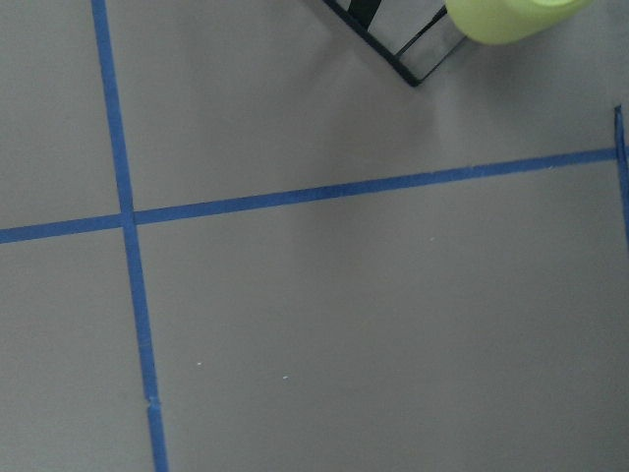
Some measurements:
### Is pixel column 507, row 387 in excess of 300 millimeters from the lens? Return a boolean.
true

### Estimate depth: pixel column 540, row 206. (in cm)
37.9 centimeters

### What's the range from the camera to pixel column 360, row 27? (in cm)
35.4 centimeters

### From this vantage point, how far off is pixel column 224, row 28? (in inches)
13.7 inches

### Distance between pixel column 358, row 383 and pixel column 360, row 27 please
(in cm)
27.8 centimeters

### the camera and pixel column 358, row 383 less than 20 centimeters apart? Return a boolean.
false

